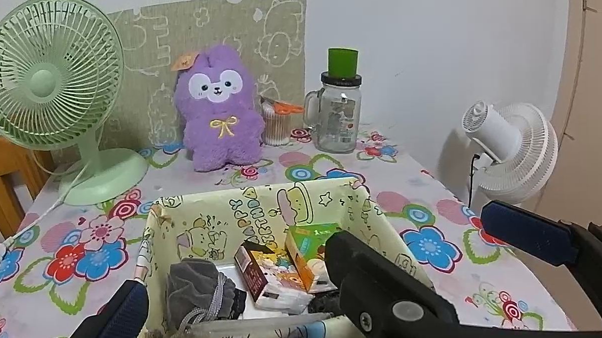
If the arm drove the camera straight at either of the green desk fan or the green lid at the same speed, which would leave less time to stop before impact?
the green desk fan
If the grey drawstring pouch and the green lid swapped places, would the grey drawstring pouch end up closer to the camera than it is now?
no
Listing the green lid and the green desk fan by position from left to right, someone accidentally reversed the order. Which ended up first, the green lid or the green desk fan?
the green lid
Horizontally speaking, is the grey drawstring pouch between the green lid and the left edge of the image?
yes
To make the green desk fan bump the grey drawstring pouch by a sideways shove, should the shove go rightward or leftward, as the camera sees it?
rightward
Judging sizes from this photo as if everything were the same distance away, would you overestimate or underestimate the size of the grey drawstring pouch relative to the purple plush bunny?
overestimate
